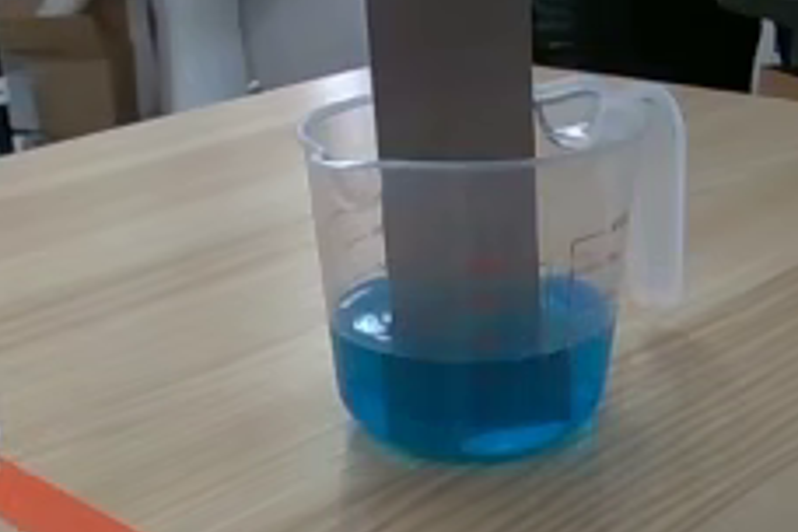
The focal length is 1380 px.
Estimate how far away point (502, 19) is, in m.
0.340
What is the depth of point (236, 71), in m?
2.677
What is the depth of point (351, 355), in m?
0.377
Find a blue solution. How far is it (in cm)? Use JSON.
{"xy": [502, 404], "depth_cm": 36.4}
